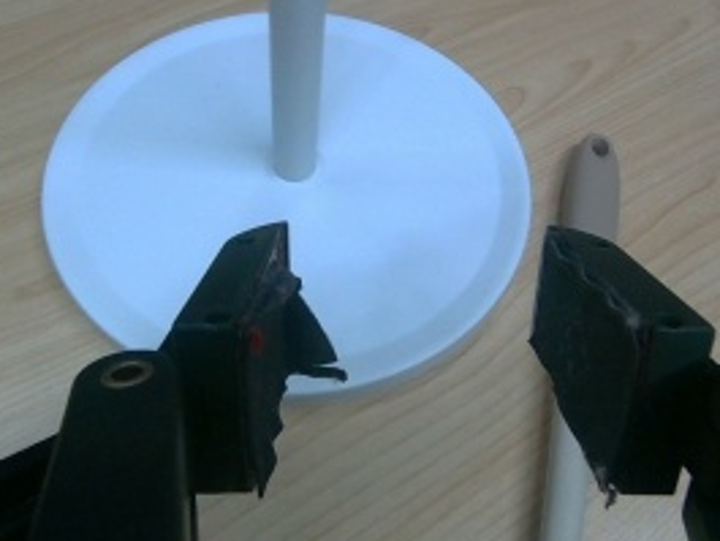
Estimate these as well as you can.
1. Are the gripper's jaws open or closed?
Open
2. Give the depth of the point at (588,199) relative to the camera.
~25.8 cm
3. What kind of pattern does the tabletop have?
Light wood grain
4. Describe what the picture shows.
Two worn black gripper jaws are held above a wood-grain surface with a round white base that has a pole rising from it, and a long, pale-handled object lies to the right.
